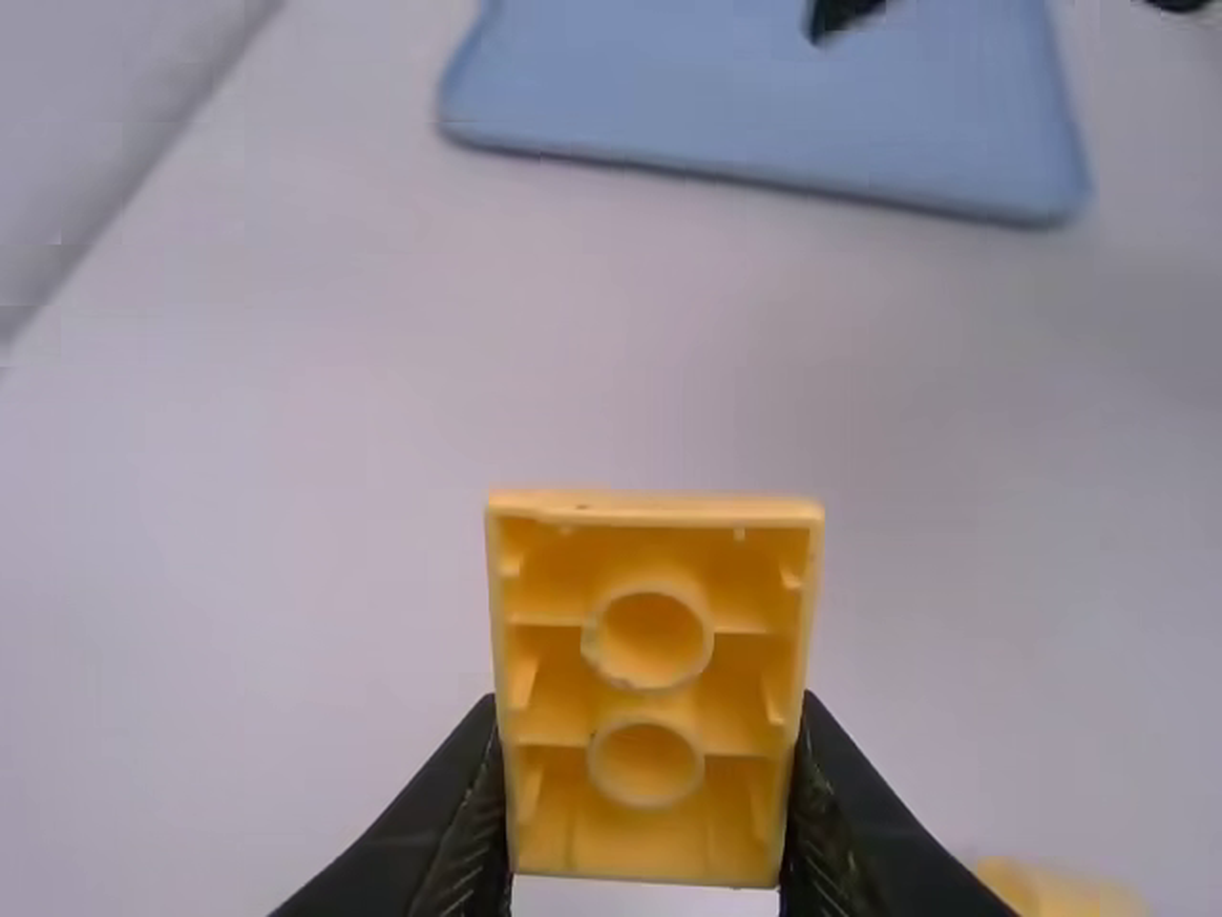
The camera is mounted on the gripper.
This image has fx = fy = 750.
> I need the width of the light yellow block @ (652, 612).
around 31 millimeters
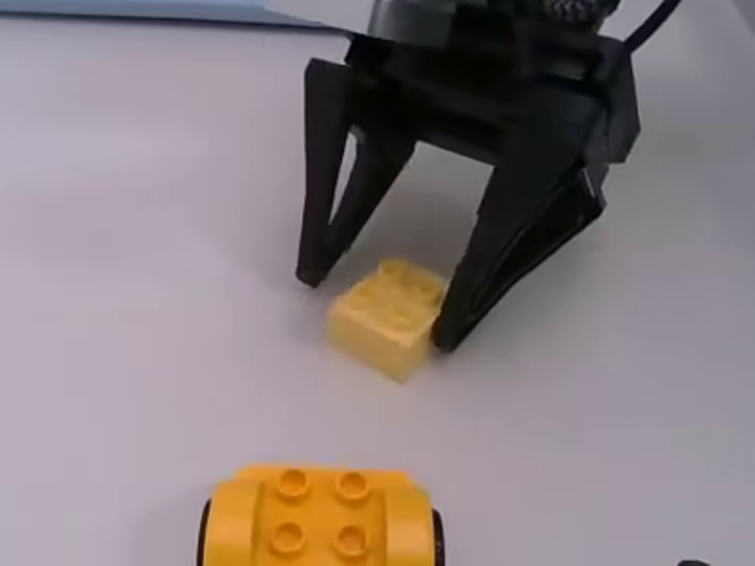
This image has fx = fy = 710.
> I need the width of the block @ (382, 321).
around 32 millimeters
